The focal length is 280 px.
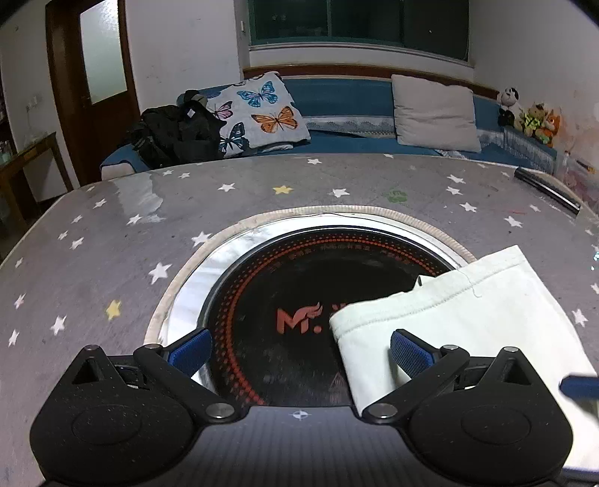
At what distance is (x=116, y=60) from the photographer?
1.391m

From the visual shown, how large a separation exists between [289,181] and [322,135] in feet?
4.476

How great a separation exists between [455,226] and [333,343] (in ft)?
0.679

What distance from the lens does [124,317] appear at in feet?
0.681

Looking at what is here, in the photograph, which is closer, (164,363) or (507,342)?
(164,363)

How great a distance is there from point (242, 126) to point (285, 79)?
0.459m

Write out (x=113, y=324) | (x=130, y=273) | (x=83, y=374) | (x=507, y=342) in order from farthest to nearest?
(x=130, y=273)
(x=113, y=324)
(x=507, y=342)
(x=83, y=374)

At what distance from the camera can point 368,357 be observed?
160 mm

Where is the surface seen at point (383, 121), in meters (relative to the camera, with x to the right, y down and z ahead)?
(0.507, -0.887, 1.531)

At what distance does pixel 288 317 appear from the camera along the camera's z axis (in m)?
0.212

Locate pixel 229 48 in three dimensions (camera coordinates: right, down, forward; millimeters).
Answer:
(-461, -1371, 1349)

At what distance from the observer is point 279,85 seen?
52.06 inches

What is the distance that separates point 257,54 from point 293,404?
2.435 meters

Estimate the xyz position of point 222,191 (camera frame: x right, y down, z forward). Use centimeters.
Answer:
(-11.0, -10.0, 36.7)

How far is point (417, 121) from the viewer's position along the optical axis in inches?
55.20

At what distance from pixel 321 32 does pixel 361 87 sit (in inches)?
38.91

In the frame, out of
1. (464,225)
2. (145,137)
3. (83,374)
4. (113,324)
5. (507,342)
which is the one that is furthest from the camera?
(145,137)

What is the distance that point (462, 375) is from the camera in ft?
0.270

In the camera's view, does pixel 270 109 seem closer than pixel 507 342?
No

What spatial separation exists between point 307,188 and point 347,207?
6.8 centimetres

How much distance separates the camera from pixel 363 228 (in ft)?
0.965

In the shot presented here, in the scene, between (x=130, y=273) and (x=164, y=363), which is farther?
(x=130, y=273)

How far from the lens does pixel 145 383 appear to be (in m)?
0.080
